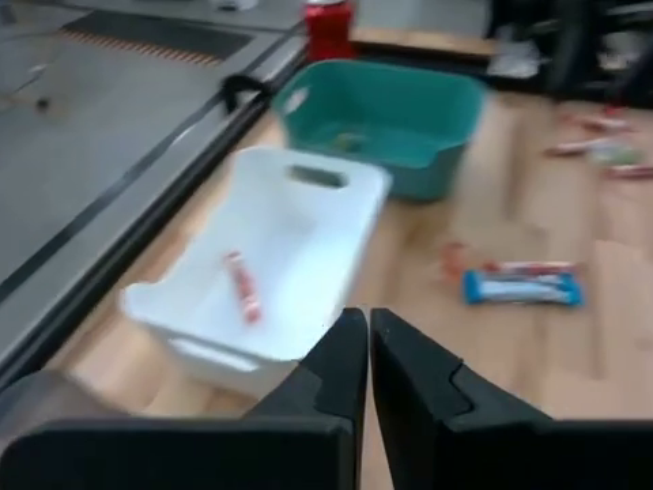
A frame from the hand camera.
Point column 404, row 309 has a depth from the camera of 14 inches.
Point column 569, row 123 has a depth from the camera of 22 inches.
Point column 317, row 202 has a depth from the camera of 16 inches.
